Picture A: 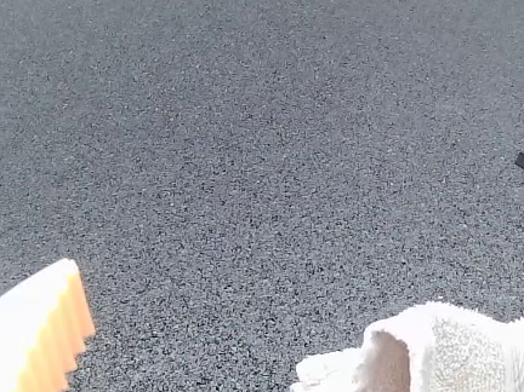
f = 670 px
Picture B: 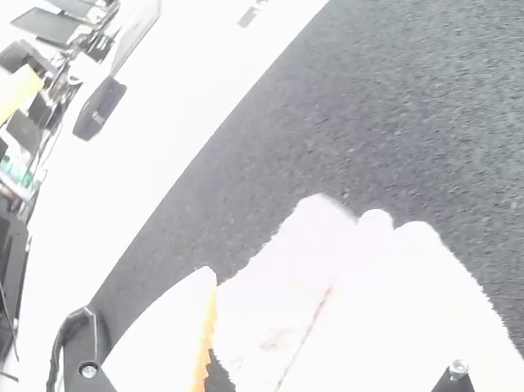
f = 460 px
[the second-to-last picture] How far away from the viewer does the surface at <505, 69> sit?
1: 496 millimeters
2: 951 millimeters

1

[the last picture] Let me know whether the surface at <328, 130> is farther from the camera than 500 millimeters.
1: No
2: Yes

1

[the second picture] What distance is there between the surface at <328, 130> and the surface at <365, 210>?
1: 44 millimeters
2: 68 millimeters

2

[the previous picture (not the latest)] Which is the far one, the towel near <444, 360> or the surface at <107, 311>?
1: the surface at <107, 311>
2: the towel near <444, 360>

1

